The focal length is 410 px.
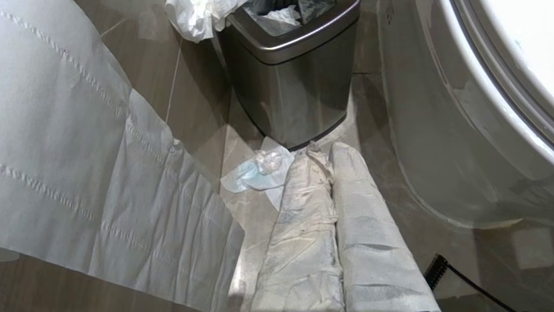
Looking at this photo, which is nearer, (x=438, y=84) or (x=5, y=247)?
(x=5, y=247)

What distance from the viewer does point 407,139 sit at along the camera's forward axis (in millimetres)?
718

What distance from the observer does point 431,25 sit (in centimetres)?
41.9

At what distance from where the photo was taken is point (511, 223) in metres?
0.702

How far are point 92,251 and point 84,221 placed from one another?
0.016 metres

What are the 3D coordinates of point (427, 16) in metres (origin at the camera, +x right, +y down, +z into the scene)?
(0.157, -0.145, 0.426)

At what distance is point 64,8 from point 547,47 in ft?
1.096

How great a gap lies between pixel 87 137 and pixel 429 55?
39.1 centimetres

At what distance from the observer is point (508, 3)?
33.5 cm

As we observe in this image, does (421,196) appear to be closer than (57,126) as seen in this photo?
No

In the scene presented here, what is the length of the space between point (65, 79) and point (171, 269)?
6.15 inches

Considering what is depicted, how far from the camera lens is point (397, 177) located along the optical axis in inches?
30.41

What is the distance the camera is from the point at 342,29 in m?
0.603

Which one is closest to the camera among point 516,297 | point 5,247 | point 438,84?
point 5,247

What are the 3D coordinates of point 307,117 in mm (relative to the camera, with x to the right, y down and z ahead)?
(56, -69, 740)

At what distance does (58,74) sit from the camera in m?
0.157

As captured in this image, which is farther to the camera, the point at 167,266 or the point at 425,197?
the point at 425,197

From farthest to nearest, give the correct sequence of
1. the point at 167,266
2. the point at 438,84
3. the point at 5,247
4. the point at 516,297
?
the point at 516,297 → the point at 438,84 → the point at 167,266 → the point at 5,247

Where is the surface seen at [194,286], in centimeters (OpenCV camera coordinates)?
(-6.7, 10.6, 32.3)

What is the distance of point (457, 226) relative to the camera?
71.5 centimetres

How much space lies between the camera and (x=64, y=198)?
0.161 metres

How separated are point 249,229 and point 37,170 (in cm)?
62.9

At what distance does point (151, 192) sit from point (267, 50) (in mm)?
371
